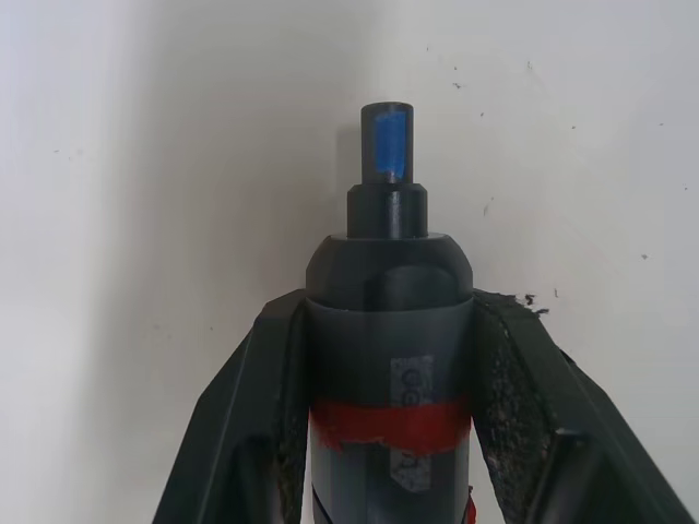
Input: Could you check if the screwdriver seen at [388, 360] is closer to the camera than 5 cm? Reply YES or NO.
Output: NO
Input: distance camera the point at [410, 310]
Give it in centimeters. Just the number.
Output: 8
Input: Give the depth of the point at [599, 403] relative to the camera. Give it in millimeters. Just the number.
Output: 62
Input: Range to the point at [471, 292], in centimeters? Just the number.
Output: 9
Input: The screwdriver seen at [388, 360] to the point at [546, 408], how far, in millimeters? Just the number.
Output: 26
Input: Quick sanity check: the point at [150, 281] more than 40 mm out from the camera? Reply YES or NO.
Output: YES
